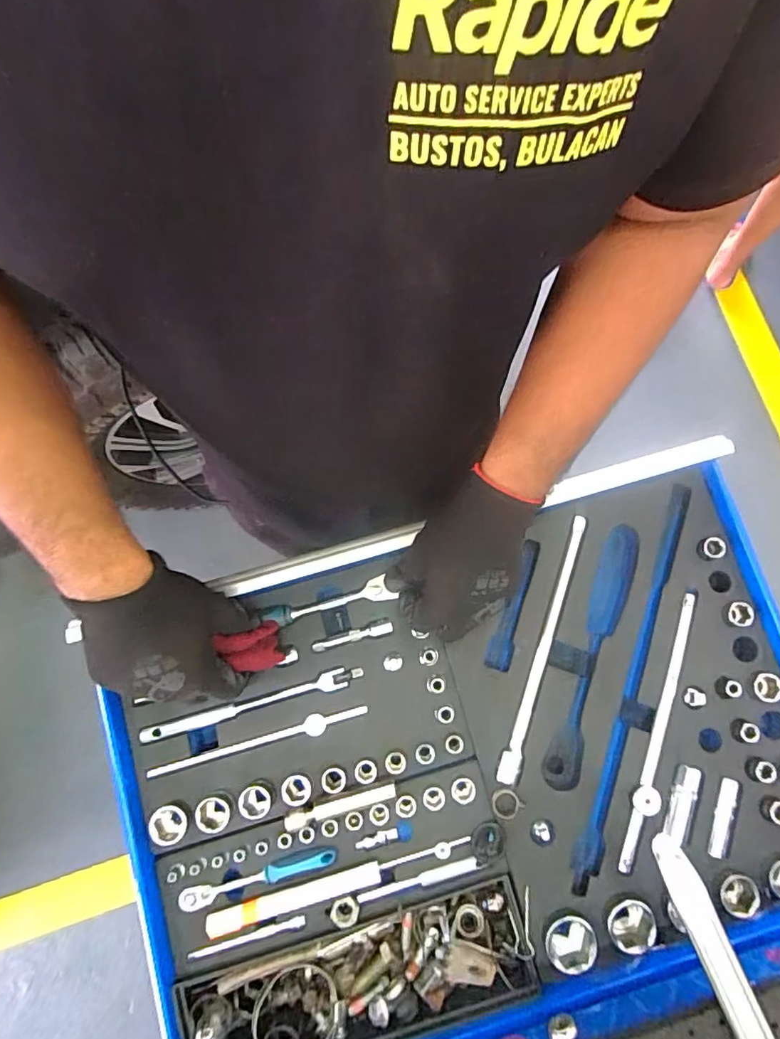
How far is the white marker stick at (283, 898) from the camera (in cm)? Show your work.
Opposite edges: (205, 930), (381, 869)
Actual size ≈ 15.2 cm
Size in the image = √((381 - 205)² + (930 - 869)²) = 186 px
Focal length ≈ 510 px
Distance from the camera = focal length × actual size / size in the image = 510 × 15.2 / 186 = 41.7 cm
